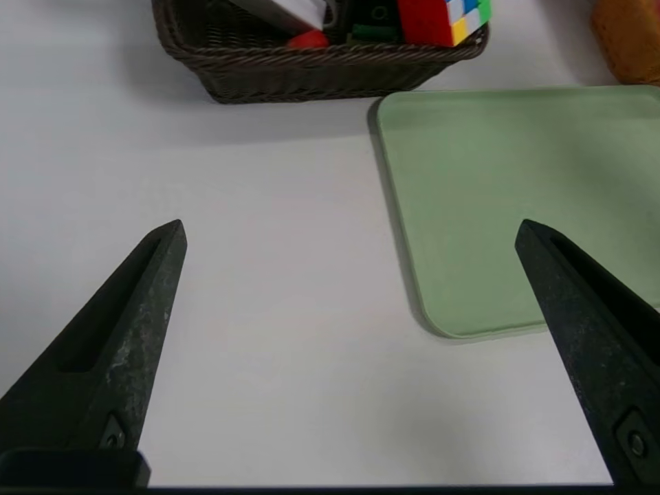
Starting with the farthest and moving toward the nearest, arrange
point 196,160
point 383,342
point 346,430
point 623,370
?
point 196,160 > point 383,342 > point 346,430 > point 623,370

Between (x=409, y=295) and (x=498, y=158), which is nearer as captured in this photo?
(x=409, y=295)

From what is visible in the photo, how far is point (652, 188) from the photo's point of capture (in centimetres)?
50.6

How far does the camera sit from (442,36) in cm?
39.6

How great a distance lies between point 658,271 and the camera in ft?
1.532

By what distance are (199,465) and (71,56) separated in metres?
0.424

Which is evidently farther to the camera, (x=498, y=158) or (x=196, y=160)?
(x=498, y=158)

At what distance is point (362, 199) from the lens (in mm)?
445

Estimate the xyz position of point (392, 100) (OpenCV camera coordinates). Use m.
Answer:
(0.068, -0.160, 0.486)

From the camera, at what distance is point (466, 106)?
0.508 meters

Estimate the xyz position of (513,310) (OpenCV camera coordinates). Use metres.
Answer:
(0.173, 0.059, 0.425)

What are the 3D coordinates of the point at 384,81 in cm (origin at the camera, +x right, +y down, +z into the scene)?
(5.6, -17.0, 45.6)

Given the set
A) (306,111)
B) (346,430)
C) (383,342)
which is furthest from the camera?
(306,111)

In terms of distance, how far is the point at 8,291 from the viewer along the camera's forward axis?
0.358 m

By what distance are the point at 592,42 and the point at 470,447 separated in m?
0.533

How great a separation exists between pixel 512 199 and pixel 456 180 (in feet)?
0.206

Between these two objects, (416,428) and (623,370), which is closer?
(623,370)

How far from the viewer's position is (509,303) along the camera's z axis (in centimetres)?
42.7

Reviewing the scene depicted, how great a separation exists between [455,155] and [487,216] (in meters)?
0.074

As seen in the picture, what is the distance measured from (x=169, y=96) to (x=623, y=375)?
1.535 feet

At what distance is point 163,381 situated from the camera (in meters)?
0.353

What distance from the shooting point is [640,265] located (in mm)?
466

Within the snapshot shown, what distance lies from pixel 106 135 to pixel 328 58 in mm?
230
